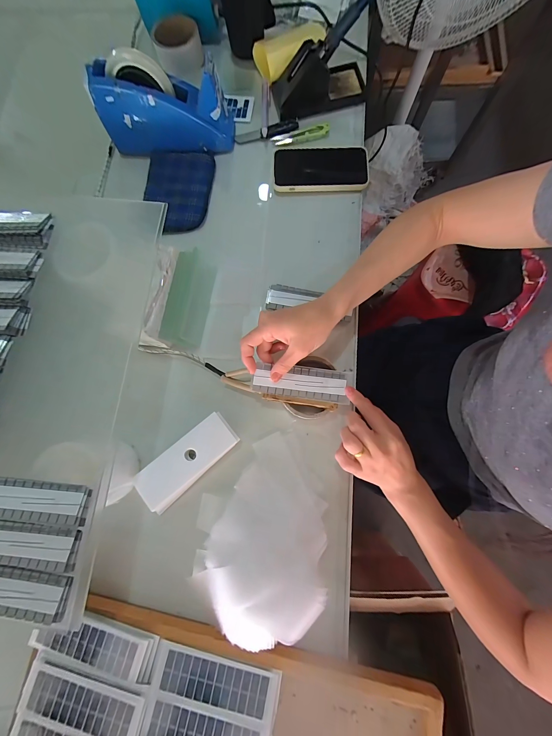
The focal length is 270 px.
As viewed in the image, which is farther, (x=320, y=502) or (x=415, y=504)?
(x=320, y=502)

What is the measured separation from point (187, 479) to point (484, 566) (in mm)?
377

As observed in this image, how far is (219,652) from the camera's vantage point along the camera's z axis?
32.0 centimetres

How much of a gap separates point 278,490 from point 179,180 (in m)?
0.554

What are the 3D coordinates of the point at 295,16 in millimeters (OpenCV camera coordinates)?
(39, -693, 525)

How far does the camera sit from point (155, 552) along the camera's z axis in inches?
17.47

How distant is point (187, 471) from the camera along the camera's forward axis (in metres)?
0.364

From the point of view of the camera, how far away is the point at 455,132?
3.815 ft

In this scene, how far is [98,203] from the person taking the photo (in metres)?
0.370

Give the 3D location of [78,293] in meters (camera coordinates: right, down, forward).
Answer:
(-0.267, -0.100, 0.360)

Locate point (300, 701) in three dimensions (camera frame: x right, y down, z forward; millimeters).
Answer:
(30, 407, 325)

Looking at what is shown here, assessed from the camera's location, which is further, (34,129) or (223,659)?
(34,129)

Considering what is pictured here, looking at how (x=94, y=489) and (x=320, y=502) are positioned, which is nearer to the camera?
(x=94, y=489)

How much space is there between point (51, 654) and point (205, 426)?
32.9cm

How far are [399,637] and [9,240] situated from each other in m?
1.332

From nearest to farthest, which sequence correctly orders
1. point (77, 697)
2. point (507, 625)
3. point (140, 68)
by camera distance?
point (507, 625), point (77, 697), point (140, 68)

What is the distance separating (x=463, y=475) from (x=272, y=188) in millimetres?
565

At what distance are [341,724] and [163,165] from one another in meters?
0.854

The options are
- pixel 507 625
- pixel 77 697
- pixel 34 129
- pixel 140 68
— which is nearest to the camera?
pixel 507 625

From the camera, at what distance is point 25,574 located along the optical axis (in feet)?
0.937

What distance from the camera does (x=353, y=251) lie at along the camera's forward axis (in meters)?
0.456

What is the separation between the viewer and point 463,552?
12.29 inches

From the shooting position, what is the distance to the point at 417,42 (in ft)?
1.987
